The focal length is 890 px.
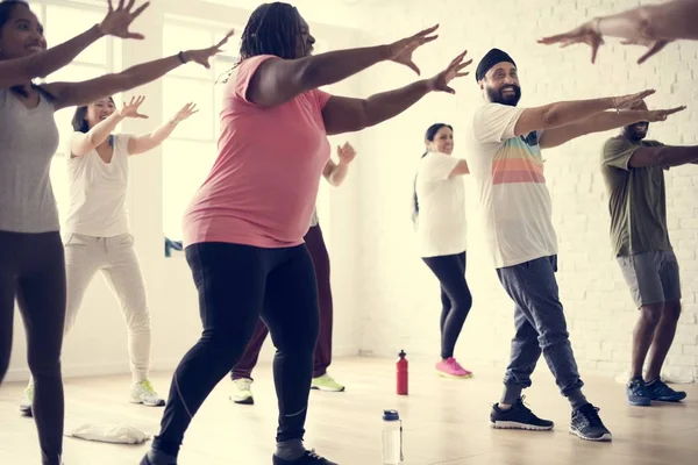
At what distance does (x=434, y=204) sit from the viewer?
20.0 ft

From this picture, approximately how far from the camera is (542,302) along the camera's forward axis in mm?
3553

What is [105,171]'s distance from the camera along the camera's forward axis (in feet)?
15.3

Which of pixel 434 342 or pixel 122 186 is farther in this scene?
pixel 434 342

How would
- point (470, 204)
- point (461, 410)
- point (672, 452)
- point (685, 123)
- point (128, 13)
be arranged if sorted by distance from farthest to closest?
point (470, 204) > point (685, 123) > point (461, 410) > point (672, 452) > point (128, 13)

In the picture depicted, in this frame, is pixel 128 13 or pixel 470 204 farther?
pixel 470 204

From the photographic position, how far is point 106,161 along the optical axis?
470 centimetres

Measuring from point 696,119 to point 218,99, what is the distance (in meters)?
3.72

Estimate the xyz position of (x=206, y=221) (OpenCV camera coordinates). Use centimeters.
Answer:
(-40, -3, 253)

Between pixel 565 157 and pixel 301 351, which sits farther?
pixel 565 157

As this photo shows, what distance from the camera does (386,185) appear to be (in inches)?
306

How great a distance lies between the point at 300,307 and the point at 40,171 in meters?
0.87

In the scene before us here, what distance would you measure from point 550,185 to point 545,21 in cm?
119

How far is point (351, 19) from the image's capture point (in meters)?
8.09

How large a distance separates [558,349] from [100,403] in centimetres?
258

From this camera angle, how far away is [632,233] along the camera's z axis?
4664 millimetres

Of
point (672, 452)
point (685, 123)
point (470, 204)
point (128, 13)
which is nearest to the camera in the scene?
point (128, 13)

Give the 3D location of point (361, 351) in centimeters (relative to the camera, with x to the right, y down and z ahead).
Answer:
(11, 105, 787)

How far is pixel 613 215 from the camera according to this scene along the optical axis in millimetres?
4781

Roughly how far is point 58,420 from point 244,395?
2095mm

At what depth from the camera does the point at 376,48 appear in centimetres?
229

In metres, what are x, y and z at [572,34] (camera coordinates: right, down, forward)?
(0.64, -0.56, 2.54)

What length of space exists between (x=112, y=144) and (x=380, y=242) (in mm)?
3475
